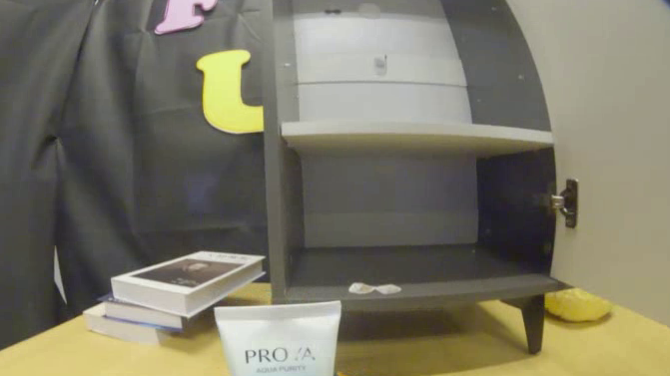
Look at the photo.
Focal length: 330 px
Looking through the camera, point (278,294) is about 12.9 centimetres away.
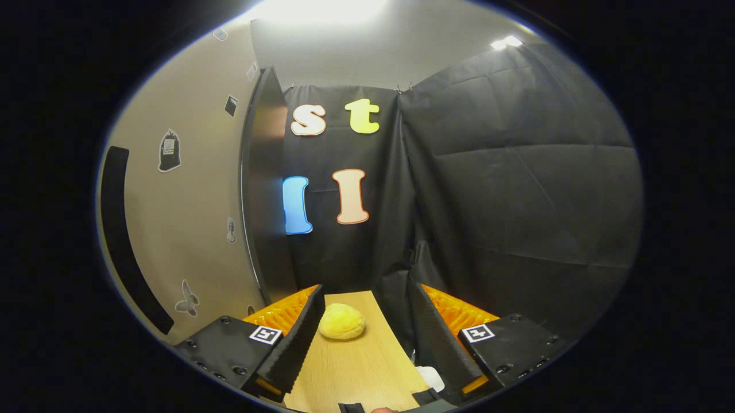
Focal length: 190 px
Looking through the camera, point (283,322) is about 8.0 centimetres away.
